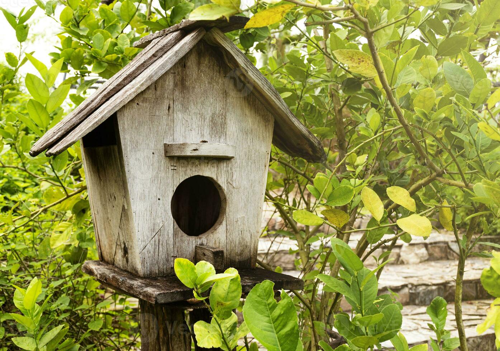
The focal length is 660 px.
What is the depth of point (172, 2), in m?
0.94
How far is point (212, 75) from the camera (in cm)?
83.3
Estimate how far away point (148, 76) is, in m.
0.76
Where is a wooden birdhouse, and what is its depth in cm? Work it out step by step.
Position in the image: (181, 150)
Edge pixels: (125, 268), (241, 19)
Span in the image = √((241 - 125)² + (268 - 19)²) = 275 px
Physical span ≈ 34.4 cm
Distance from the camera = focal length × physical span / span in the image = 660 × 34.4 / 275 = 82.6 cm
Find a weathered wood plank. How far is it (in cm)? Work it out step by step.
Position in the image: (173, 284)
Edge pixels: (81, 269), (303, 284)
Span in the image = √((303 - 81)² + (284 - 269)²) = 223 px
Physical span ≈ 26.3 cm
Distance from the camera = focal length × physical span / span in the image = 660 × 26.3 / 223 = 77.8 cm
